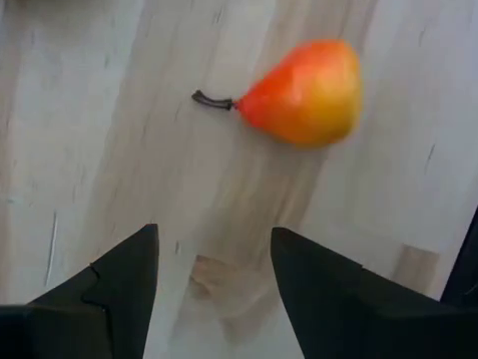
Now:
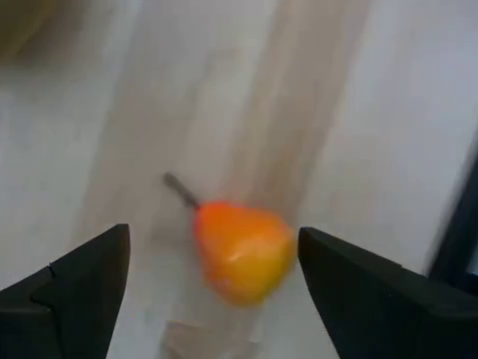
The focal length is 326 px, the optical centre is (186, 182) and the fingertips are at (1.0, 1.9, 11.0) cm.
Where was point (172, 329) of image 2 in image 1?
[202, 262]
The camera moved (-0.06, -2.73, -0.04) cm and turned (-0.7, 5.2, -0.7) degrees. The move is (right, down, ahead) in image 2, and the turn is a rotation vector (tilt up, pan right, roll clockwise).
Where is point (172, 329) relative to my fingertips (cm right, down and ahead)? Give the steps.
Match in image 1: (202, 262)
Lens distortion: small
Corrected for the turn = (202, 262) rotated by (0.7, -5.2, 0.7) degrees = (171, 258)
Shift in y = 258 - 329 = -71 px
Pixels from centre = 258 - 182 = 76 px
Depth = (focal length * move down - pixels from centre * move ahead) / shift = (326 * (-2.73) - 76 * (-0.04)) / (-71) = (-889.98 - (-3.04)) / (-71) = -886.94 / (-71) = 12.5 cm
Right of the camera = (x - centre x) * depth / focal length = (172 - 186) * 12.5 / 326 = -0.5 cm
Down from the camera = (y - centre y) * depth / focal length = (329 - 182) * 12.5 / 326 = 5.6 cm
Offset = (right, down, depth) - fingertips = (-0.5, 5.6, 12.5) - (1.0, 1.9, 11.0) = (-1.5, 3.7, 1.5) cm
Between the fingers? no
